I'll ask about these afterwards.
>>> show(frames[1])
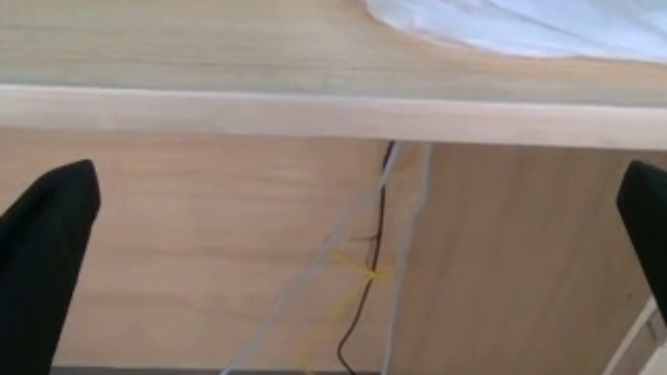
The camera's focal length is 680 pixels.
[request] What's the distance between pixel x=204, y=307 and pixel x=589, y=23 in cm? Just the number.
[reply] 90.8
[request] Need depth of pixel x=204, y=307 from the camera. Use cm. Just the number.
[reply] 107.4
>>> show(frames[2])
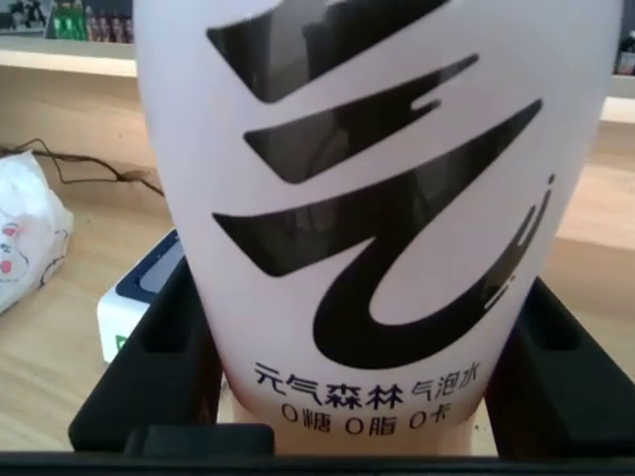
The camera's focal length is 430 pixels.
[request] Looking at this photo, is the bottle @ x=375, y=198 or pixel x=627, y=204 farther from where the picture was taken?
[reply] pixel x=627, y=204
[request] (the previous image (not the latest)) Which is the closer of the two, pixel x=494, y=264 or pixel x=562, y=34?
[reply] pixel x=562, y=34
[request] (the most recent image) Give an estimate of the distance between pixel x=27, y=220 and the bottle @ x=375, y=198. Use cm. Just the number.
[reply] 44.6
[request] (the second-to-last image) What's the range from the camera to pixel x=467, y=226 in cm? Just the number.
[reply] 69.8
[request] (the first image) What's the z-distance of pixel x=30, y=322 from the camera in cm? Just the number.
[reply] 9.8
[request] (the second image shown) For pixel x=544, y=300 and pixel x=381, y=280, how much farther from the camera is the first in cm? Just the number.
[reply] 3.0
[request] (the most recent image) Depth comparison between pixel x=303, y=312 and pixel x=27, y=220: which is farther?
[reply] pixel x=27, y=220
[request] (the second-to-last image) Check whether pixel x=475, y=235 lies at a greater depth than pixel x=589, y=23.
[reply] yes
